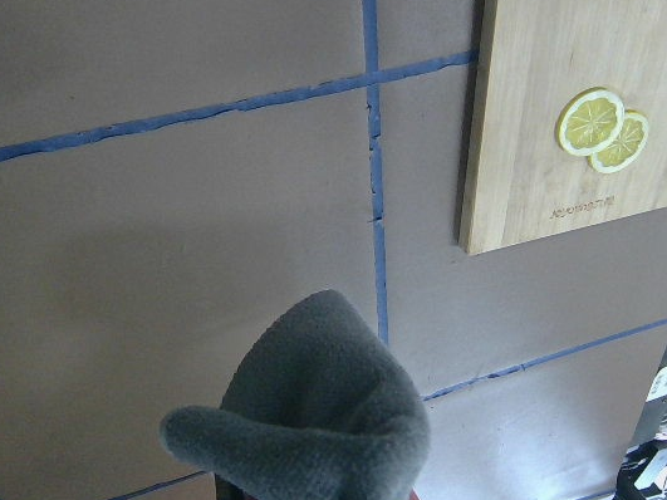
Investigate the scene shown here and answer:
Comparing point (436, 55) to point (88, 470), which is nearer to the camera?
point (436, 55)

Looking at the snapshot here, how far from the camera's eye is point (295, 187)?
45.9 cm

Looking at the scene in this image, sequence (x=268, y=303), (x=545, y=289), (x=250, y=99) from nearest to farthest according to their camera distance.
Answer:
1. (x=250, y=99)
2. (x=268, y=303)
3. (x=545, y=289)

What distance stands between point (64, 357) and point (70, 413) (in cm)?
6.9

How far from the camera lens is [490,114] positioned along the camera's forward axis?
1.505 feet

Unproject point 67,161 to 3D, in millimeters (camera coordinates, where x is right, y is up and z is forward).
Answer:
(-179, 59, 389)

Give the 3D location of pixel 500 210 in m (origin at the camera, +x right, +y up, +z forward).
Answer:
(0.149, 0.035, 0.522)

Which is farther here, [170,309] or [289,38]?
[170,309]

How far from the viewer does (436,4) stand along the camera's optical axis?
408 millimetres

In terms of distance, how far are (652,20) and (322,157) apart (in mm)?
280

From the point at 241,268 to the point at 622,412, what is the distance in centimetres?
65.5

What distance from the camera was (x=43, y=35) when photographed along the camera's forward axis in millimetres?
341

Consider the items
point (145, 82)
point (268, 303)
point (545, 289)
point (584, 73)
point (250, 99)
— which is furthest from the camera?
point (545, 289)

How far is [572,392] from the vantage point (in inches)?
30.53

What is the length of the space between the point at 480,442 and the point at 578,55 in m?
0.52

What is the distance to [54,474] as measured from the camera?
0.56m

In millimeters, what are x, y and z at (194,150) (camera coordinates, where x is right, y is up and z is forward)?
(-99, 71, 413)

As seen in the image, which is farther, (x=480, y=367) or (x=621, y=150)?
(x=480, y=367)

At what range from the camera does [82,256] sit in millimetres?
434

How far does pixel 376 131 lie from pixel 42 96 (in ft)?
0.77

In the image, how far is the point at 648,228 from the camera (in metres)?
0.63

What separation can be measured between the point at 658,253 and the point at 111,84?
595 mm

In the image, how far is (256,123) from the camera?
1.370 ft
